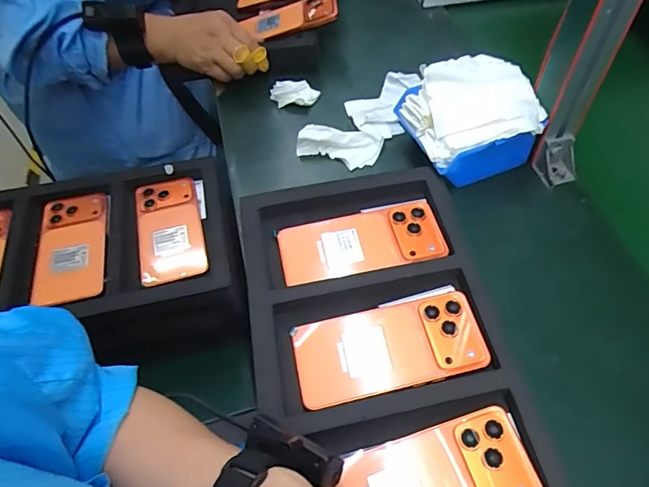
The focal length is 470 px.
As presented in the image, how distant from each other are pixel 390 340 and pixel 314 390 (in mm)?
79

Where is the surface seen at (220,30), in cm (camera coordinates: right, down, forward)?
(-13.1, -27.0, 60.8)

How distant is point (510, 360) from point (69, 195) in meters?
0.555

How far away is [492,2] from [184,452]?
813mm

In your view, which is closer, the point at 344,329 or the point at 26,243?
the point at 344,329

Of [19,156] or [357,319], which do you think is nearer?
[357,319]

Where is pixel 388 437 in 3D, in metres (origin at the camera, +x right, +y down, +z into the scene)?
(0.050, 0.153, 0.365)

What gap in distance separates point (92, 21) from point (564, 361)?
0.641m

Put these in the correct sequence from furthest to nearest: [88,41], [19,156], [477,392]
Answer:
[19,156] > [88,41] > [477,392]

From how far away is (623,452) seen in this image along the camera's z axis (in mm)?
363

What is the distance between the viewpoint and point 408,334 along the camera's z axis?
0.417m

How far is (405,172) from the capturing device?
1.681 feet

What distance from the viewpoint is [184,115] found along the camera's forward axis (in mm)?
875

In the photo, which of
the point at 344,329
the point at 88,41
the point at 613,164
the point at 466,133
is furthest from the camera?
the point at 613,164

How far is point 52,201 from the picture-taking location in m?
0.616

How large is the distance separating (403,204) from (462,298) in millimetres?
127

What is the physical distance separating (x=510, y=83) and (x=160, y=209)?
451 millimetres

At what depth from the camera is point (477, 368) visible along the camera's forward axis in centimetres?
38.9

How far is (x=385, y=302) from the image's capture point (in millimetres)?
441

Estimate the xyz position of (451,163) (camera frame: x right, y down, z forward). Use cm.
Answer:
(13.6, -8.5, 49.1)

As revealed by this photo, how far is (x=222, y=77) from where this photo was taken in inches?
25.60

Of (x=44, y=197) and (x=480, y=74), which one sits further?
(x=44, y=197)

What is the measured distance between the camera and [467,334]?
0.409m
